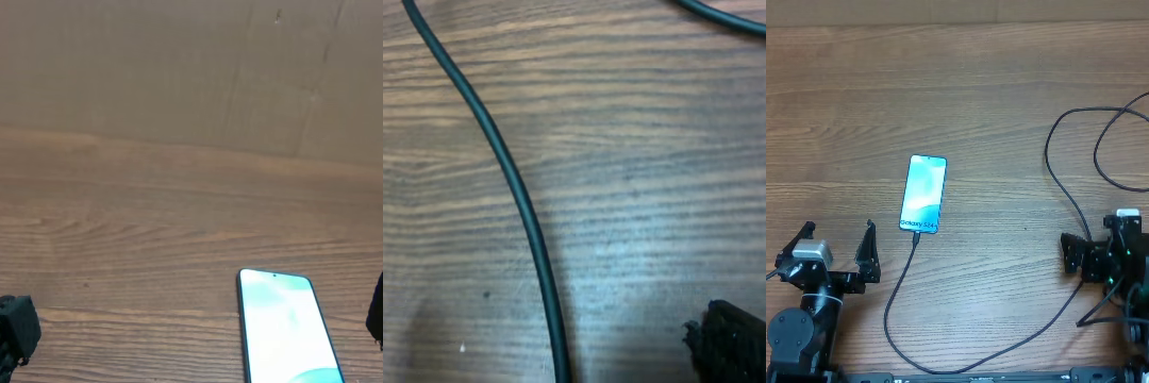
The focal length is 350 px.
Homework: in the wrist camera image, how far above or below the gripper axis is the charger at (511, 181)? up 28 mm
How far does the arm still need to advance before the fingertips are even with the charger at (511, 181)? 28 mm
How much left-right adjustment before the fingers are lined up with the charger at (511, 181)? left 9 mm
